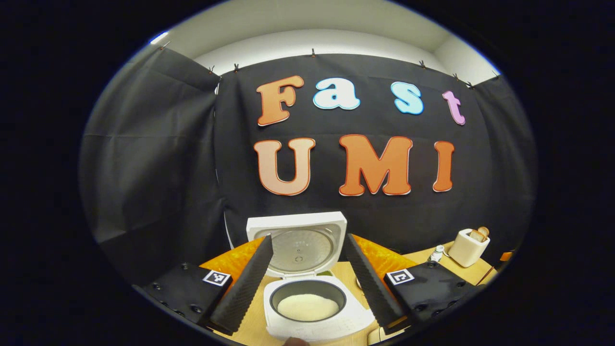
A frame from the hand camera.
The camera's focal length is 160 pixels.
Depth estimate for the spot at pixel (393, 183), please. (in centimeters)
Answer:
~61.3 centimeters
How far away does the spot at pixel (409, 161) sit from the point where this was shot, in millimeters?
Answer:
~596 millimeters
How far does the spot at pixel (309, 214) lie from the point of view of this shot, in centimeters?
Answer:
~35.1 centimeters
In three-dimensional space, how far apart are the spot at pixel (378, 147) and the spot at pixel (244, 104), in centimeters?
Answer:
~83.1 centimeters
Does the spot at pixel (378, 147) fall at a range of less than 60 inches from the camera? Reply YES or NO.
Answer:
YES
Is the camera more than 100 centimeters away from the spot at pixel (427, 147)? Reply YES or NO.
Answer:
NO
